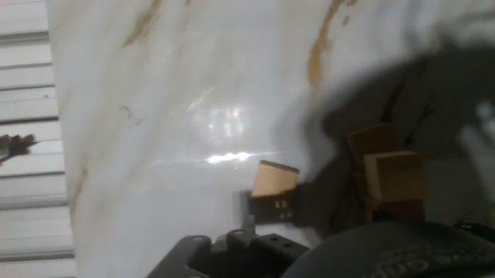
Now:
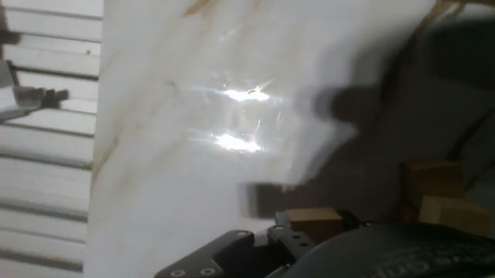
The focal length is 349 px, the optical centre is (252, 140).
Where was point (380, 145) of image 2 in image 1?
[322, 123]
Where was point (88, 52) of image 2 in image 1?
[46, 96]
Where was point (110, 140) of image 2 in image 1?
[80, 172]
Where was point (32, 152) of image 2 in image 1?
[11, 200]
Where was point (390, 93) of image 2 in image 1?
[319, 76]
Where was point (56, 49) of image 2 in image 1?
[16, 101]
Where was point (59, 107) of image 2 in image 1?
[28, 153]
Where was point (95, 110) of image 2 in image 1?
[61, 149]
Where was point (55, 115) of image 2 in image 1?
[26, 160]
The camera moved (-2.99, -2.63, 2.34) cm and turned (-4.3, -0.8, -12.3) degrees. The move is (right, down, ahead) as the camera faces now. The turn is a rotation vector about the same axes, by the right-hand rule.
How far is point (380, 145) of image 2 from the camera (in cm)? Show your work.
Same point in image 1: (322, 123)
Lens distortion: small
Without the rotation = (322, 123) rotated by (4.3, 0.8, 12.3) degrees = (332, 113)
Parallax in x = 332 − 380 = -48 px
Pixels from centre = 332 − 252 = 80 px
Depth = (focal length × move right − pixels from centre × move ahead) ÷ parallax = (349 × (-2.99) − 80 × 2.34) ÷ (-48) = (-1043.51 − 187.2) ÷ (-48) = -1230.71 ÷ (-48) = 25.6 cm
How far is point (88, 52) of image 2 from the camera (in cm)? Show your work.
Same point in image 1: (46, 96)
Lens distortion: small
Without the rotation = (46, 96) rotated by (4.3, 0.8, 12.3) degrees = (66, 27)
Parallax in y = 27 − 52 = -25 px
Pixels from centre = 27 − 140 = -113 px
Depth = (focal length × move down − pixels from centre × move ahead) ÷ parallax = (349 × (-2.63) − (-113) × 2.34) ÷ (-25) = (-917.87 − (-264.42)) ÷ (-25) = -653.45 ÷ (-25) = 26.1 cm
